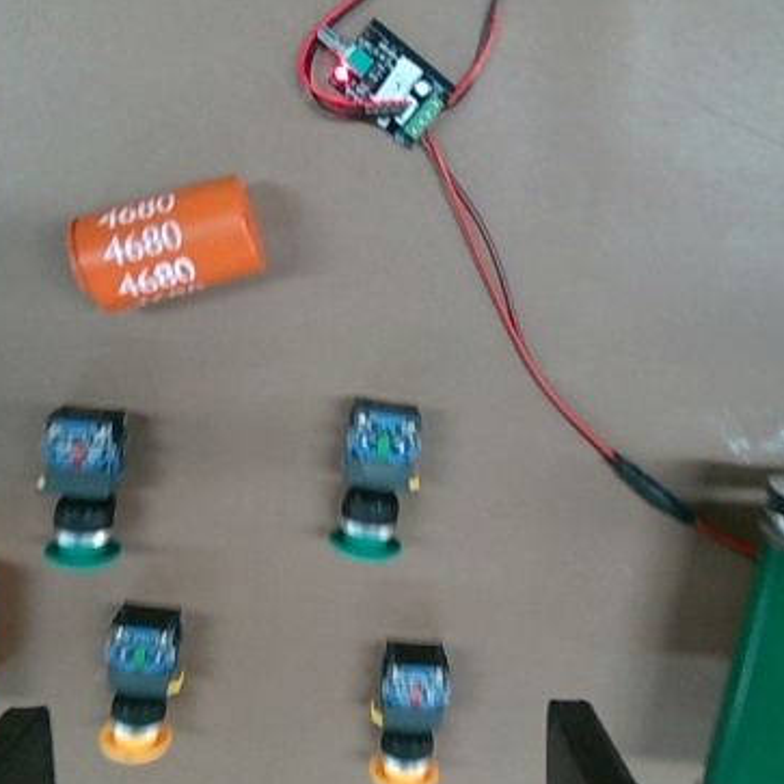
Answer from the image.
- What's the orange cylinder at (x=176, y=242)'s width?
- 4.4 centimetres
- wondering how long the orange cylinder at (x=176, y=242) is
- 8.4 centimetres
